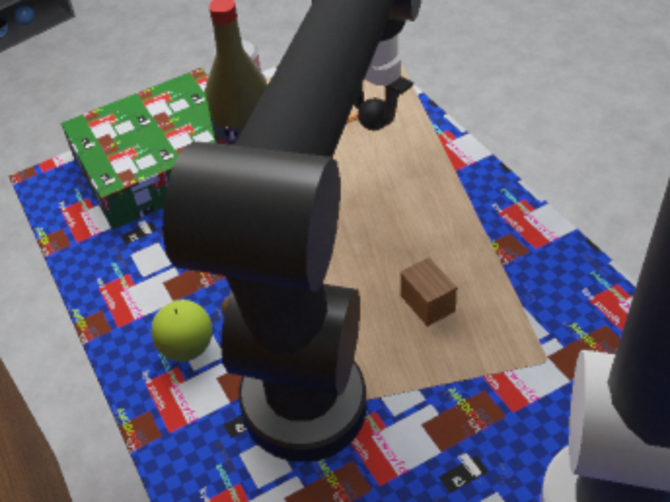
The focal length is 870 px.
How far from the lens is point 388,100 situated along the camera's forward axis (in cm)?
107.0

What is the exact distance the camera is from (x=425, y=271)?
1010 mm

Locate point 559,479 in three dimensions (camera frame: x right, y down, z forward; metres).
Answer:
(0.205, 0.210, 0.855)

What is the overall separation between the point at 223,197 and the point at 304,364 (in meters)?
0.234

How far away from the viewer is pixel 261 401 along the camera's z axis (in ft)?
3.014

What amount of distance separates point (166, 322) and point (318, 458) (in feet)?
0.720

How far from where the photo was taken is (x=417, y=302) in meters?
1.006

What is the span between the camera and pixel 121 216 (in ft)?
3.711

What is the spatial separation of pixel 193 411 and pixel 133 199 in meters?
0.313

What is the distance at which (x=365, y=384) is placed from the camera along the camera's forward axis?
93.2 cm

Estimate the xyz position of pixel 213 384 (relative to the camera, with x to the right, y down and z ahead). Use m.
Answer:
(-0.137, 0.149, 0.977)

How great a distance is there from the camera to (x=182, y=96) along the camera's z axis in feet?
3.996

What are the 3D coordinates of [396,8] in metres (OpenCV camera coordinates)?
(0.066, -0.261, 0.935)

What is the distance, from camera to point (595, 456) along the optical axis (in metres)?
0.706

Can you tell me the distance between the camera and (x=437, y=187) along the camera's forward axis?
115.8 centimetres
